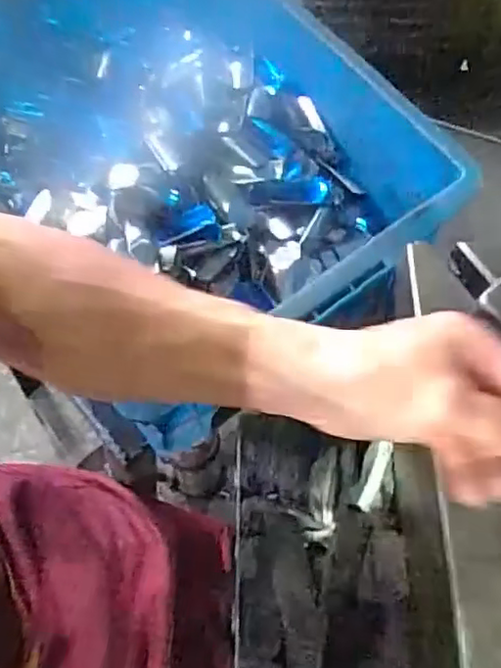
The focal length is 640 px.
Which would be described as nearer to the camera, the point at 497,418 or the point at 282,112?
the point at 497,418

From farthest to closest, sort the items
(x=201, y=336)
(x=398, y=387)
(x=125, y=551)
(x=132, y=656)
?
(x=125, y=551) → (x=132, y=656) → (x=201, y=336) → (x=398, y=387)

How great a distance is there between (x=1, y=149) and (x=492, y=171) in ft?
5.009

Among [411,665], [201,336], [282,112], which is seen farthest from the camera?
[282,112]

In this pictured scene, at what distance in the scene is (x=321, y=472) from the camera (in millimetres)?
508

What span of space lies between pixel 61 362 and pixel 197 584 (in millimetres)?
365

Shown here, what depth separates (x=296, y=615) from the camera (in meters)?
0.472

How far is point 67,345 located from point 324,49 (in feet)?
1.353

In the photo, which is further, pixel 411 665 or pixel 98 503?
pixel 98 503

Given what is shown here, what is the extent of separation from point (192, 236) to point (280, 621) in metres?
0.331

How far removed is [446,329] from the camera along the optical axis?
306 mm

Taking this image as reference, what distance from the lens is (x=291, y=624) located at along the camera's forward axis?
471 mm

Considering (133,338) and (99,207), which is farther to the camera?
(99,207)

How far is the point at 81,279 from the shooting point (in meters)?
0.343

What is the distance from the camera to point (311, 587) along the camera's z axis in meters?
0.478

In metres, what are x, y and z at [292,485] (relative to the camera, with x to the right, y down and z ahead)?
(0.034, 0.122, 0.524)

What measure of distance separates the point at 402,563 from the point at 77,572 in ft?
0.886

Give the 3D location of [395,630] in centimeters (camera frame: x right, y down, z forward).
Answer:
(10.1, 20.5, 45.0)

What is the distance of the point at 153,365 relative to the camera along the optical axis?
34.7cm

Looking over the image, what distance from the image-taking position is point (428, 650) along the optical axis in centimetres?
43.8

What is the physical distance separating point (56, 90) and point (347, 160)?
0.315 m

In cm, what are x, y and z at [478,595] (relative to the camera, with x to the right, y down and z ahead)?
(12.5, 14.2, 35.4)

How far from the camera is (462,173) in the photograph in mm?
520
